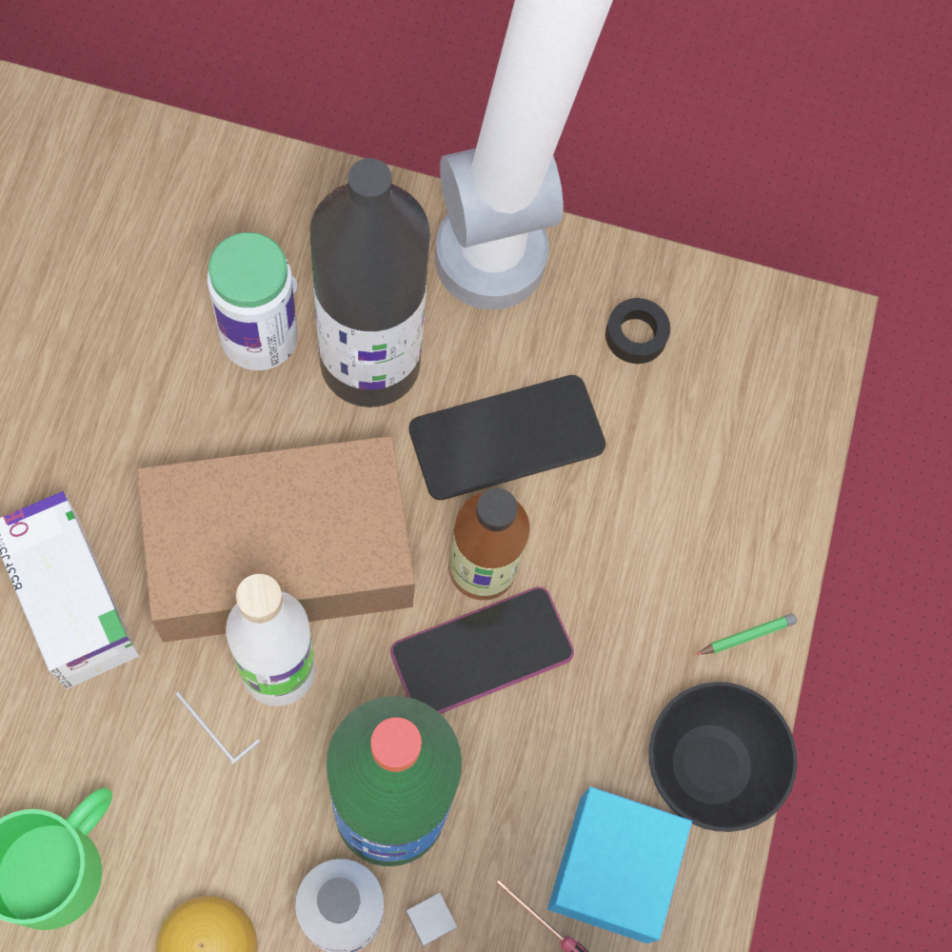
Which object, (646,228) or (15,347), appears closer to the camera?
(15,347)

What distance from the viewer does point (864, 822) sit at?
7.161ft

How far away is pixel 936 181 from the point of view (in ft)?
8.336

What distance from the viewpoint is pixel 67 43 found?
2.523m

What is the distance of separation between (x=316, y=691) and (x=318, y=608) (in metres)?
0.071

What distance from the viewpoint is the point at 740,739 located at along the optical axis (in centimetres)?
125.2

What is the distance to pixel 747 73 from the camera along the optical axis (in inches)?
101.87

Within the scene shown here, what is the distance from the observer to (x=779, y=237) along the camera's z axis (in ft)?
8.160

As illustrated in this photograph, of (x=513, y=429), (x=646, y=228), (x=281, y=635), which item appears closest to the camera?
(x=281, y=635)

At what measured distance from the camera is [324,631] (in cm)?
126.6

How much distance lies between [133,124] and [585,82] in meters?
1.295

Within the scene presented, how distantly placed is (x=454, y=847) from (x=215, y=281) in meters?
0.483

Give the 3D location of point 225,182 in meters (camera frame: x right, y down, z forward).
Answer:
(-0.227, -0.266, 1.398)

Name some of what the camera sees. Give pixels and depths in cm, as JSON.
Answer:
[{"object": "bottle", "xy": [270, 642], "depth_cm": 108.7}]

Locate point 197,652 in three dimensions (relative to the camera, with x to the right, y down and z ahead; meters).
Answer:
(-0.226, 0.143, 1.253)

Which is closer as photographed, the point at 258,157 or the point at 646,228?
the point at 258,157

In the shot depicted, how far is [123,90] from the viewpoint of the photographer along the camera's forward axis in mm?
2500

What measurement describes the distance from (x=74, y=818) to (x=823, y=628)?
139.4 centimetres
